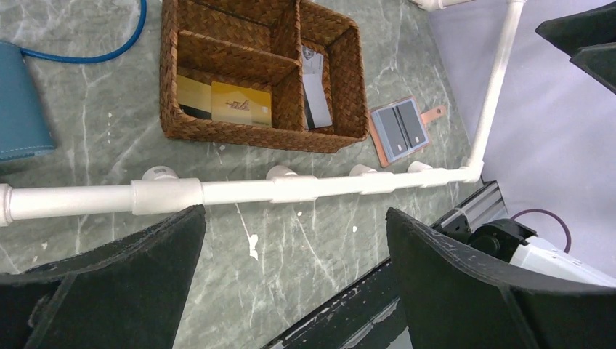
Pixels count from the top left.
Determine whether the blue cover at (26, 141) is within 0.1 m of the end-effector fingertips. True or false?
False.
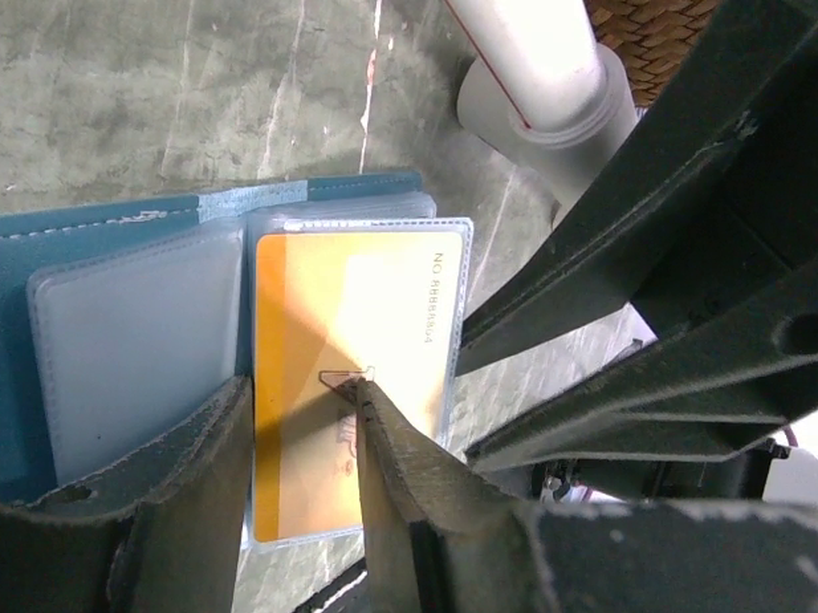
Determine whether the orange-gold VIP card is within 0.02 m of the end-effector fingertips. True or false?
False.
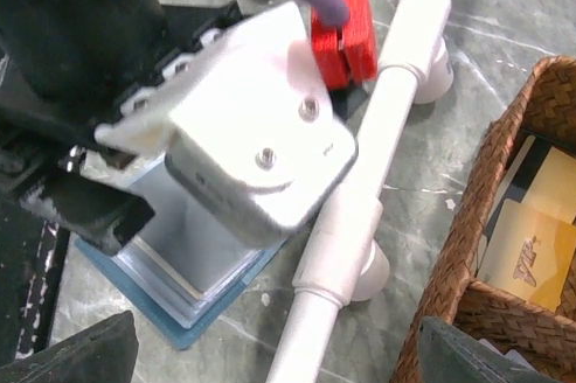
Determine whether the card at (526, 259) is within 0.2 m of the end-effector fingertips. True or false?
False.
